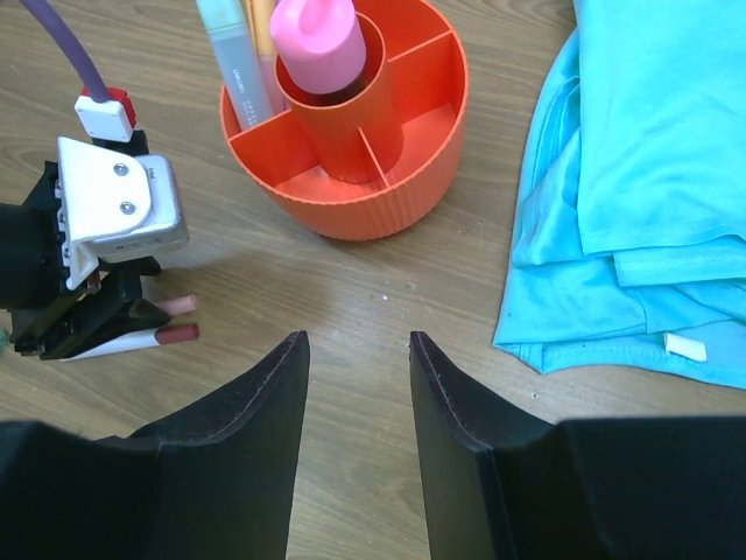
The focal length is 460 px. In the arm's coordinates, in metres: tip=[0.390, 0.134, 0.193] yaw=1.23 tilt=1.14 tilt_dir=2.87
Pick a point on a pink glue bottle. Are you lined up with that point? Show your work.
Pink glue bottle: at (314, 33)
Where the gripper would land if lowered straight down: (407, 377)
Offset right in the image ≈ -0.024 m
Offset up in the image ≈ 0.144 m
Image right, in the arm's axes = (cos(yaw), sin(yaw)) = (cos(1.23), sin(1.23)) = (0.334, 0.942)
Image up, in the arm's axes = (-sin(yaw), cos(yaw)) = (-0.942, 0.334)
Move = offset right × image right + offset up × image up = -0.024 × (0.334, 0.942) + 0.144 × (-0.942, 0.334) = (-0.144, 0.025) m
Goal = tip + move = (0.390, 0.134) + (-0.144, 0.025) = (0.246, 0.159) m
Distance to move = √((-0.144)² + 0.025²) = 0.146 m
Lined up (within 0.02 m)? 0.146 ≥ 0.02, so no
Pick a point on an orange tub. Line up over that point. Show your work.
Orange tub: at (385, 198)
Where the gripper would land if lowered straight down: (407, 377)
Offset right in the image ≈ -0.002 m
Offset up in the image ≈ 0.092 m
Image right, in the arm's axes = (cos(yaw), sin(yaw)) = (cos(1.23), sin(1.23)) = (0.334, 0.942)
Image up, in the arm's axes = (-sin(yaw), cos(yaw)) = (-0.942, 0.334)
Move = offset right × image right + offset up × image up = -0.002 × (0.334, 0.942) + 0.092 × (-0.942, 0.334) = (-0.087, 0.029) m
Goal = tip + move = (0.390, 0.134) + (-0.087, 0.029) = (0.303, 0.163) m
Distance to move = √((-0.087)² + 0.029²) = 0.092 m
Lined up before the move (within 0.02 m)? 0.092 ≥ 0.02, so no
